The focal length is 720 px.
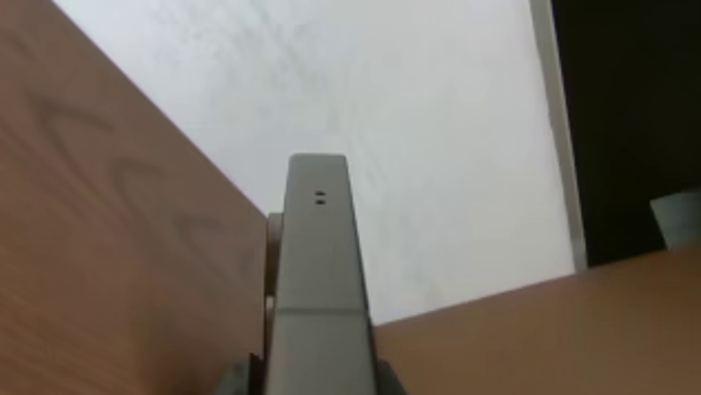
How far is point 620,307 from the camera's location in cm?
113.9

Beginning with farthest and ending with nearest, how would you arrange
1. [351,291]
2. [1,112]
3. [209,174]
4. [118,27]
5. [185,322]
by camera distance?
[209,174] > [185,322] > [118,27] > [1,112] > [351,291]

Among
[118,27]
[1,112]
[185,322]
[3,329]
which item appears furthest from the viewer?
[185,322]

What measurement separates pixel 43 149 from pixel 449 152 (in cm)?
47.3

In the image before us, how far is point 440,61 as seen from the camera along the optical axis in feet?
2.25

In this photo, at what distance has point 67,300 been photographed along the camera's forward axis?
475mm

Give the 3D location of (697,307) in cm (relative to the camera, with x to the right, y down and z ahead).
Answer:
(51.5, 16.2, 109.7)

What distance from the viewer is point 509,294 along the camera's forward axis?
4.012 feet

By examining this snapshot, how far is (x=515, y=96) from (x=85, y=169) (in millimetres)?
441

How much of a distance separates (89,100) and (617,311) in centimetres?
88.2

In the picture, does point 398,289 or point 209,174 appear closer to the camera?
point 209,174

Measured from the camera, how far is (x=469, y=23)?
64.5 cm

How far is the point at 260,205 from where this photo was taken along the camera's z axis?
878 millimetres

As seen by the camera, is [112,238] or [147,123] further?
[147,123]

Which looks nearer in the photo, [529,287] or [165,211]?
[165,211]

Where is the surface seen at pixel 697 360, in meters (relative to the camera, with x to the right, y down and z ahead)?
(0.498, 0.233, 1.066)

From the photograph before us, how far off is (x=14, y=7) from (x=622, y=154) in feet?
2.80

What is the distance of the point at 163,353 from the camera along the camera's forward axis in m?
0.58

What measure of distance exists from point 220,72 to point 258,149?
0.14 m

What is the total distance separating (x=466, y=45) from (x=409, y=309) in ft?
2.21

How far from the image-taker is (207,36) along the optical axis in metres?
0.61

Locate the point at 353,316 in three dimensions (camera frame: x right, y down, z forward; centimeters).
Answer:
(0.0, 1.7, 10.4)

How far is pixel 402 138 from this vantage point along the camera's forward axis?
31.28 inches
